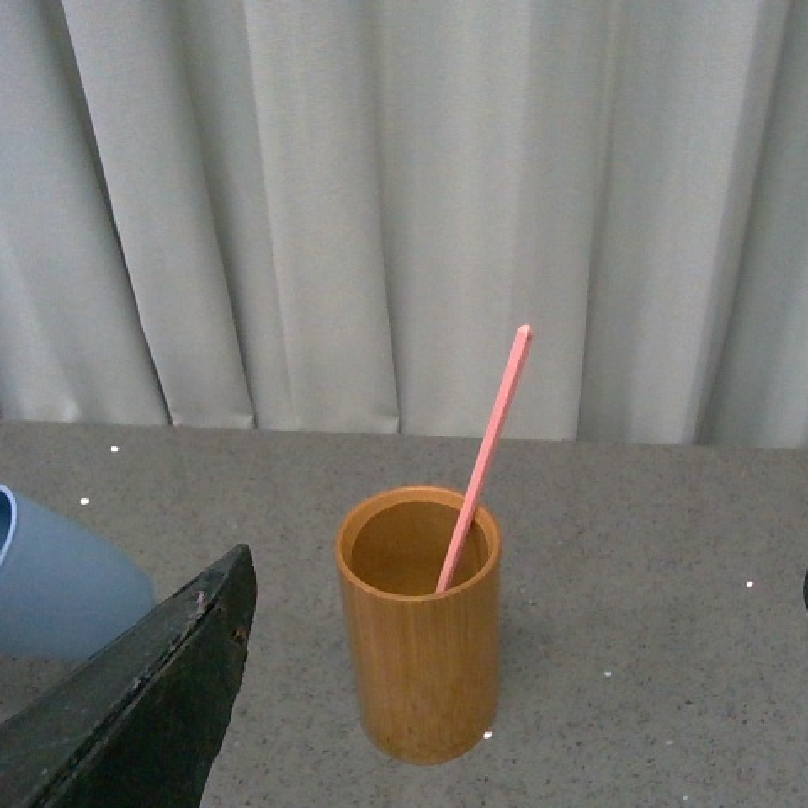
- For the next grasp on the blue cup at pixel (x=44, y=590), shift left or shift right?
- Left
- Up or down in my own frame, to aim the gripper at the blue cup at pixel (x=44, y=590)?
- Down
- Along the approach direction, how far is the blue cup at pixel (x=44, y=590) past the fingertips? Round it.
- 16 cm
